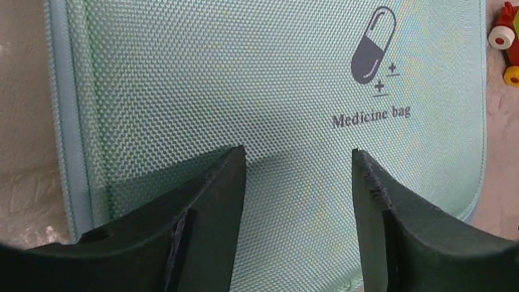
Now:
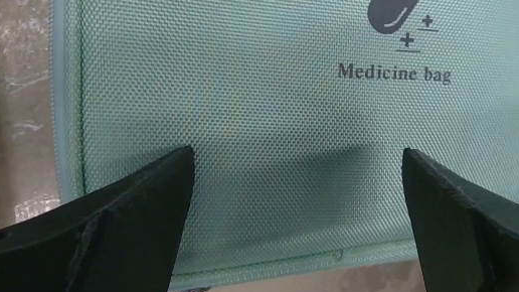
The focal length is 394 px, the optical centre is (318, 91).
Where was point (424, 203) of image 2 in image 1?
on the gripper
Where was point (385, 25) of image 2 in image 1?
moved
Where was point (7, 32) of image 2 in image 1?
out of view
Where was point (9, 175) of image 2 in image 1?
out of view
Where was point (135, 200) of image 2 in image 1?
on the gripper
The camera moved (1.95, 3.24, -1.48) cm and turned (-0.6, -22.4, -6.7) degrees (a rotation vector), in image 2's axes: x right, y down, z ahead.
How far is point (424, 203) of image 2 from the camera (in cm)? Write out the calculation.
Match in image 1: it moves with the camera, so can't triangulate
Estimated depth ≈ 11.8 cm
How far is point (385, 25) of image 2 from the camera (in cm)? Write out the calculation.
Match in image 1: it moved, so can't triangulate
Estimated depth ≈ 16.8 cm
